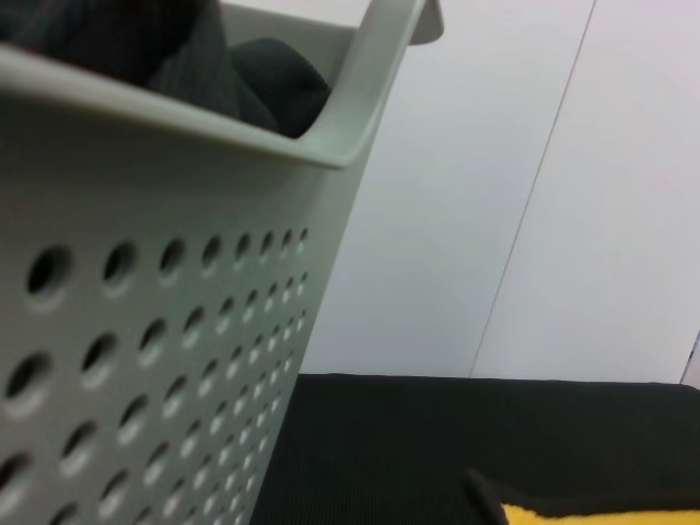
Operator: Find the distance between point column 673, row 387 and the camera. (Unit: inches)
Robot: 32.9 inches or so.
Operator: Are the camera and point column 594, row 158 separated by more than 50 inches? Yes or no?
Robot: No.
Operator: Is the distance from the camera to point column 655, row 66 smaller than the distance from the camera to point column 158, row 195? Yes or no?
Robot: No.
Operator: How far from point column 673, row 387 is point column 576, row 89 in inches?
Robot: Somewhere around 17.7 inches.
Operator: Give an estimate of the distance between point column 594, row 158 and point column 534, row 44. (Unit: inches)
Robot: approx 5.5 inches
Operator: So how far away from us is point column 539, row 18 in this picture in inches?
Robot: Roughly 20.9 inches from the viewpoint.
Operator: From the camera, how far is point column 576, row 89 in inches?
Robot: Its depth is about 22.8 inches.
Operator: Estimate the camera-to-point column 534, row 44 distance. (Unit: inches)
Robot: 21.2 inches, roughly.
